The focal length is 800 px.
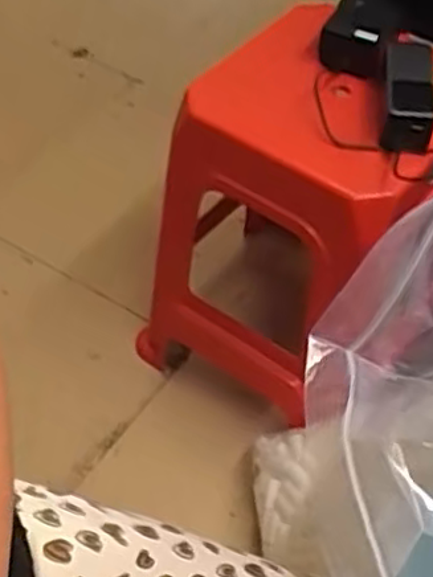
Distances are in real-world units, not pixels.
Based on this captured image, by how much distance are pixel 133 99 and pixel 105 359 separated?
74.2 centimetres

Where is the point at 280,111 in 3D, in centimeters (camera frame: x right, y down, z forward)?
(7.8, -21.6, 102.9)

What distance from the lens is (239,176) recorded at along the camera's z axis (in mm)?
990

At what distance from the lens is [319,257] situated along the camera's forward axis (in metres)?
0.966

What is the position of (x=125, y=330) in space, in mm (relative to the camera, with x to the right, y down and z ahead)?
(-158, 73, 1391)

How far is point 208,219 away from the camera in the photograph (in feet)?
4.784

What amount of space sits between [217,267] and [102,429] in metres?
0.460

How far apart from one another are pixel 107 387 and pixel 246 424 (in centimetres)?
24.9

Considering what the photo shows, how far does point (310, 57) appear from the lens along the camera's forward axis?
41.60 inches

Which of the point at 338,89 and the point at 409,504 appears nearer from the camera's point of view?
the point at 409,504

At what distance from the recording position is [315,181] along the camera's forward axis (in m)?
0.925

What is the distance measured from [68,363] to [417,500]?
1153mm

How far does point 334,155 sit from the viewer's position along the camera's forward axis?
94.8cm

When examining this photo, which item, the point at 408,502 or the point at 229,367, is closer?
the point at 408,502

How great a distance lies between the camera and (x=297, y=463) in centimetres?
102.9

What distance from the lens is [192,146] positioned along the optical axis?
101.1 centimetres

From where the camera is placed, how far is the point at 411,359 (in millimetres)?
332

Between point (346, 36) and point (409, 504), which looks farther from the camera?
point (346, 36)

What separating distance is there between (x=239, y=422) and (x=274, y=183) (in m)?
0.455

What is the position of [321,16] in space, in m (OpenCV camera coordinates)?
(0.136, -0.351, 1.099)

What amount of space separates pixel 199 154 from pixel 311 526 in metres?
0.474

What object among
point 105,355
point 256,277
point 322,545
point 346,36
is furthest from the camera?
point 256,277

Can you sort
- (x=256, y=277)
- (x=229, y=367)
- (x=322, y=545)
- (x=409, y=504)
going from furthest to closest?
(x=256, y=277) → (x=229, y=367) → (x=322, y=545) → (x=409, y=504)
